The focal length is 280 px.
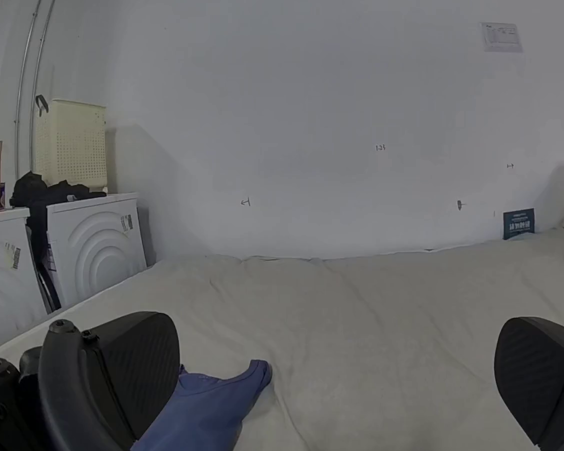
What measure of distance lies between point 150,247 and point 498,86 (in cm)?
200.9

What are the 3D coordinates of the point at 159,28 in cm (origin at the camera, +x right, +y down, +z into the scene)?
(-79.6, -110.4, 133.1)

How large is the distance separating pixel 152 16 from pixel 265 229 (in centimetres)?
146.9

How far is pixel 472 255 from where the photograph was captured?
2.952 ft

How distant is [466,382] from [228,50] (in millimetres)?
1542

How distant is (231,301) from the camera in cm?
85.7

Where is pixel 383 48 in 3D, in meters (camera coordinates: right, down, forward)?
(0.425, -0.776, 1.025)

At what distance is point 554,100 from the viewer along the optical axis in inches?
32.01

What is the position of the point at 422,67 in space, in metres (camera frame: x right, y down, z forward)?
(0.597, -0.684, 0.993)

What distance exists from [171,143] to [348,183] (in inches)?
37.10

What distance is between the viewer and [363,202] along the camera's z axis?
1.19 m

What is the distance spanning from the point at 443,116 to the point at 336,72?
51.6 centimetres

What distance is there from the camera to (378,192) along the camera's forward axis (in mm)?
1165

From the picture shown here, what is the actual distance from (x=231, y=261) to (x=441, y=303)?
0.88 meters

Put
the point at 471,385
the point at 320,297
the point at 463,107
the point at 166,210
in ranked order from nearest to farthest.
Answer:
the point at 471,385, the point at 320,297, the point at 463,107, the point at 166,210

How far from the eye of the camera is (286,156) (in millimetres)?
1252

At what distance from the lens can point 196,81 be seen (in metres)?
1.31

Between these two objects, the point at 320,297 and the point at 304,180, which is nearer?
the point at 320,297

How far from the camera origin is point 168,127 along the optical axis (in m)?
1.41

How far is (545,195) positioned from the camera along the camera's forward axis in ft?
3.05

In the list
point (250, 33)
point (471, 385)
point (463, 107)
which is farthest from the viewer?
point (250, 33)

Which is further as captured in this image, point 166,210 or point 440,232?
point 166,210
